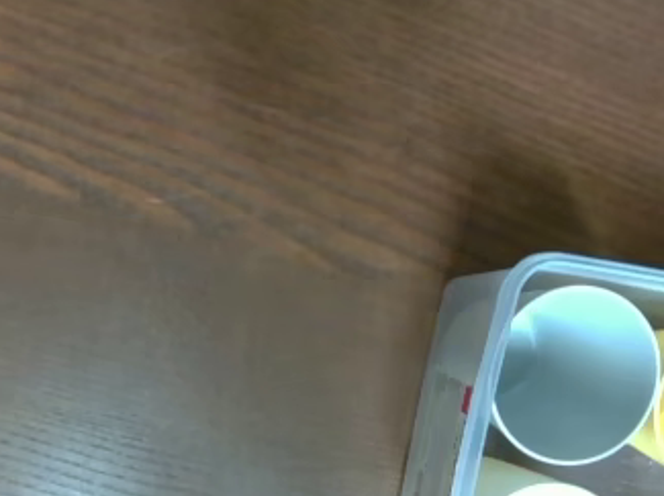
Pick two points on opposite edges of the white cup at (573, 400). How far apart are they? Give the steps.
Physical size ≈ 7.8 cm
Edge pixels: (558, 465), (600, 288)
Apparent size = √((600 − 558)² + (465 − 288)²) = 182 px
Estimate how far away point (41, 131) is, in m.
0.326
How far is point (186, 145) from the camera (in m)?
0.336
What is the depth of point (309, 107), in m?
0.343
